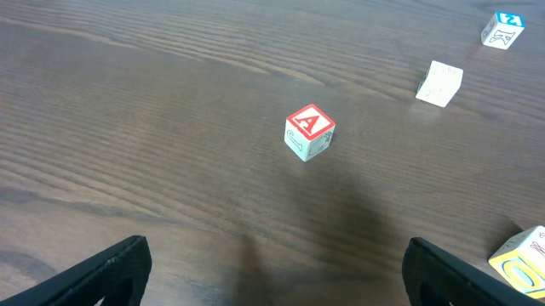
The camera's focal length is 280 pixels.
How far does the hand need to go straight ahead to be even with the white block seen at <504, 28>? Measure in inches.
11.4
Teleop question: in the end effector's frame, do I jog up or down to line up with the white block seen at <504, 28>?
up
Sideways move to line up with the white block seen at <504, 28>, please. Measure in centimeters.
right: 27.5
